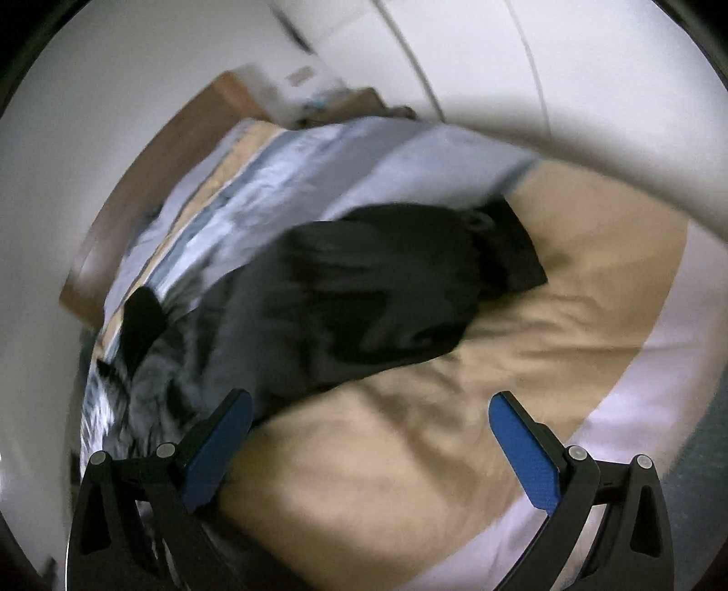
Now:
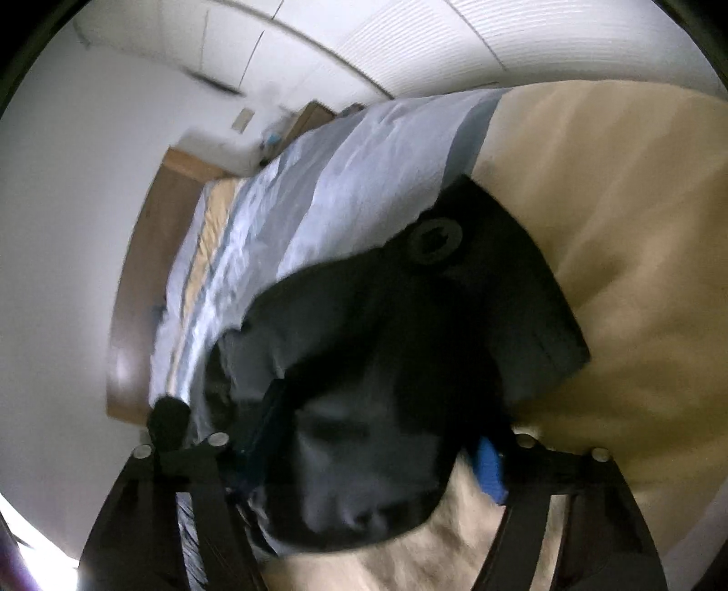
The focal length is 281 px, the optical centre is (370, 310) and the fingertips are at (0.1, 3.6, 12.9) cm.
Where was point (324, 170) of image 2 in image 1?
[391, 153]
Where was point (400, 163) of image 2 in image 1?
[458, 171]
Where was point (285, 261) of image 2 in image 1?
[337, 204]
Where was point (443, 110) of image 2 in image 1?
[497, 152]
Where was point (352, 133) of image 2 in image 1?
[423, 138]
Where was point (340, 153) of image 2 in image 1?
[410, 147]
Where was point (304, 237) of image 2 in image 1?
[363, 193]
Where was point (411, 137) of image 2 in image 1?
[470, 158]
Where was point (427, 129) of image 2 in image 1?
[482, 158]
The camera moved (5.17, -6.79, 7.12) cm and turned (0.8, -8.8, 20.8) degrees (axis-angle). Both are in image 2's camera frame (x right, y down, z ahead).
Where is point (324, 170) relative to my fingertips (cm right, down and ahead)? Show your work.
Match in image 1: (391, 153)
Lens distortion: significant, but it mostly cancels in the depth
Without the rotation = (391, 153) rotated by (-0.8, 8.8, -20.8) degrees = (377, 152)
Disparity in x = 377 − 324 = 53 px
Pixels from centre = 377 − 370 = 7 px
Depth = (focal length × move right − pixels from centre × move ahead) / disparity = (281 × 5.17 − 7 × 7.12) / 53 = (1452.77 − 49.84) / 53 = 1402.93 / 53 = 26.5 cm
Right of the camera ≈ -4.8 cm
Down from the camera ≈ -14.7 cm
From the fingertips = (right, down, depth) − fingertips = (-4.8, -14.7, 26.5) − (0.1, 3.6, 12.9) = (-4.9, -18.3, 13.6) cm
Between the fingers? no
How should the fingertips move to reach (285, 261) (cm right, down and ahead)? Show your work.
Match in image 1: (337, 204)
Lens distortion: small
Without the rotation = (337, 204) rotated by (-0.8, 8.8, -20.8) degrees = (345, 221)
Disparity in x = 345 − 285 = 60 px
Pixels from centre = 345 − 370 = -25 px
Depth = (focal length × move right − pixels from centre × move ahead) / disparity = (281 × 5.17 − (-25) × 7.12) / 60 = (1452.77 − (-178)) / 60 = 1630.77 / 60 = 27.2 cm
Right of the camera ≈ -8.6 cm
Down from the camera ≈ -5.0 cm
From the fingertips = (right, down, depth) − fingertips = (-8.6, -5.0, 27.2) − (0.1, 3.6, 12.9) = (-8.7, -8.6, 14.3) cm
Between the fingers? no
